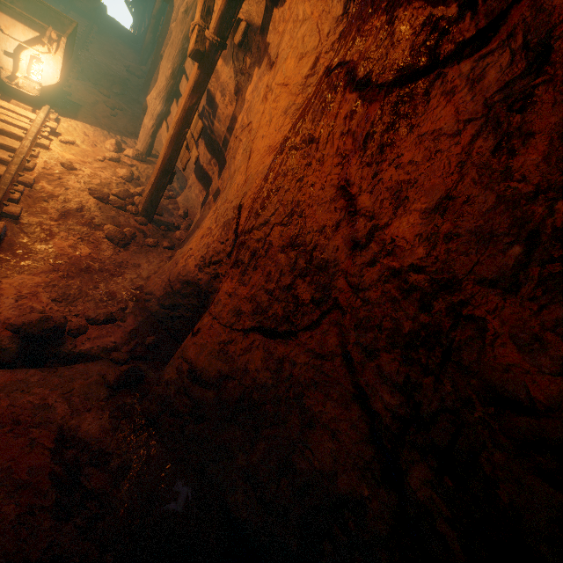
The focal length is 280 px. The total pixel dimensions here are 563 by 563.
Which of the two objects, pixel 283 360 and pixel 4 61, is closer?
pixel 283 360

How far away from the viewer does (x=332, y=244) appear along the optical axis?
1.92m

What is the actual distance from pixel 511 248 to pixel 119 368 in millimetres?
3146

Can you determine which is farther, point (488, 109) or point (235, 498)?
point (235, 498)

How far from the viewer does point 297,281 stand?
2.14 m

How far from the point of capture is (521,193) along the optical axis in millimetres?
1084

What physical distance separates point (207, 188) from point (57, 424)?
14.7 feet

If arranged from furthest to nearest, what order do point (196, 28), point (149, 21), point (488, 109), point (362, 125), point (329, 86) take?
1. point (149, 21)
2. point (196, 28)
3. point (329, 86)
4. point (362, 125)
5. point (488, 109)

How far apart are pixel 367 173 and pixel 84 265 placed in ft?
12.5

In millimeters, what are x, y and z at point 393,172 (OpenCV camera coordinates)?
(628, -608, 1575)

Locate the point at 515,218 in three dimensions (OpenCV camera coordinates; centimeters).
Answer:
(90, -24, 109)

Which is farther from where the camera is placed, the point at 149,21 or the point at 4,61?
the point at 149,21

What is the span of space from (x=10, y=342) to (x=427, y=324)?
3663 mm

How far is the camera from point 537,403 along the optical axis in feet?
3.13

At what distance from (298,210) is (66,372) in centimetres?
273

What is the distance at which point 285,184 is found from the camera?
2.37 metres

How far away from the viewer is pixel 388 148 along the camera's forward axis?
5.30 feet

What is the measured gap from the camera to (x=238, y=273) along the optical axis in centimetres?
256

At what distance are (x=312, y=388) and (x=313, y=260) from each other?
906 millimetres

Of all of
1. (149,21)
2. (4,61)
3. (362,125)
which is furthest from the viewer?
(149,21)

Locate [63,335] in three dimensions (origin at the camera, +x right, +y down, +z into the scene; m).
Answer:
(-2.33, 0.58, 3.01)

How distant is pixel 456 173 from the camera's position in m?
1.27

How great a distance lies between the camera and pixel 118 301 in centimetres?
358
